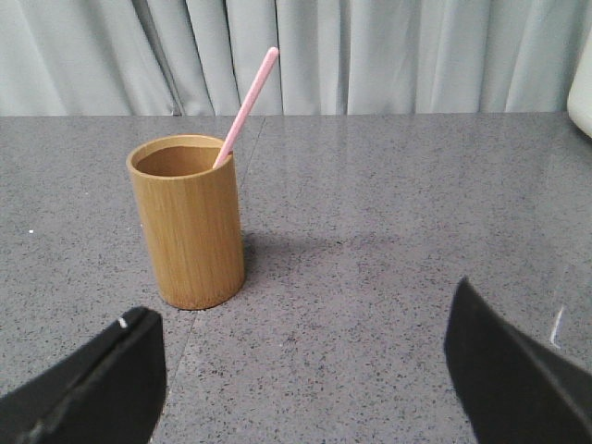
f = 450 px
- Report the distance the yellow-brown bamboo holder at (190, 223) lies ahead of the fingertips along the gripper's heading. Roughly is fine.
- 23 centimeters
- Report the distance the pink chopstick lies ahead of the fingertips along the gripper's heading. Roughly is fine.
- 25 centimeters
- From the wrist cam's point of view, where is the pink chopstick relative to the gripper's aim, horizontally and vertically? Roughly is fine.
- Left 4 centimeters, up 2 centimeters
- teleop check: sideways distance from claw to the yellow-brown bamboo holder? Roughly is fine.
- Left 8 centimeters
